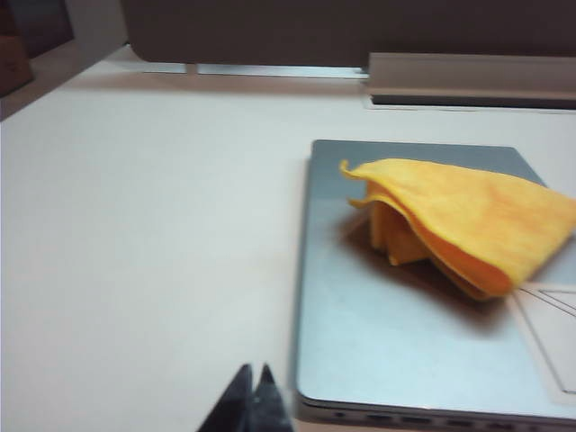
Q: Give me the depth of point 481,307. No need to be exact.
A: 27cm.
Q: Tell which is farther away: point 70,49 or point 382,257.
A: Point 70,49.
Q: For the log: distance between point 213,325 and point 27,367? No need to be exact.
A: 11cm.
Q: Point 213,325 or point 95,134: which one is nearer the camera?
A: Point 213,325.
Q: I'd like the distance from the camera to point 27,367. No need to be exact.
A: 25cm.
Q: How far is point 77,315 from where the picture was taken? No need to be exact.
A: 28cm.
Q: Using depth, how far is point 481,307 from point 70,49? No need to be exact.
A: 316cm.
Q: Distance, point 382,257 to point 95,134? No need to be exact.
A: 43cm.
